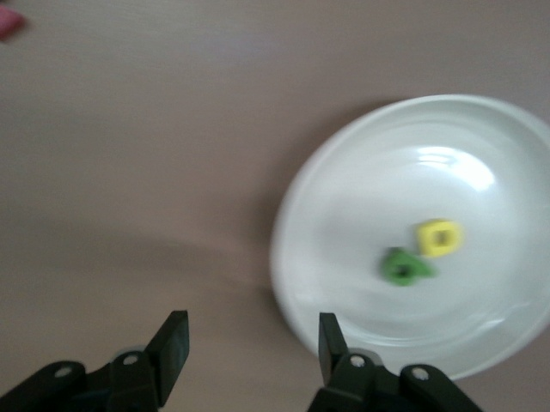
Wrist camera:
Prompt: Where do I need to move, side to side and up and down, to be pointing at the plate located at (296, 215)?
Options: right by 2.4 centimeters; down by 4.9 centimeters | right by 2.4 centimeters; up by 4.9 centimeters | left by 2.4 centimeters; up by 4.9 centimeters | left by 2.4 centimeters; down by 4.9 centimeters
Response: right by 2.4 centimeters; up by 4.9 centimeters

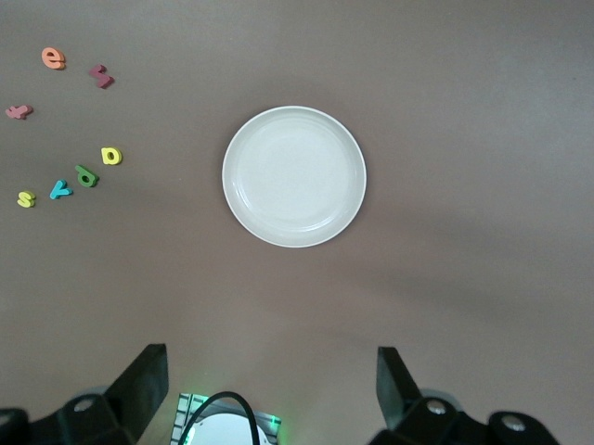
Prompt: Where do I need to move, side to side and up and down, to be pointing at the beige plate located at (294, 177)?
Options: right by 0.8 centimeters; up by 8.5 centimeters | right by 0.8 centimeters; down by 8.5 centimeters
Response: right by 0.8 centimeters; up by 8.5 centimeters

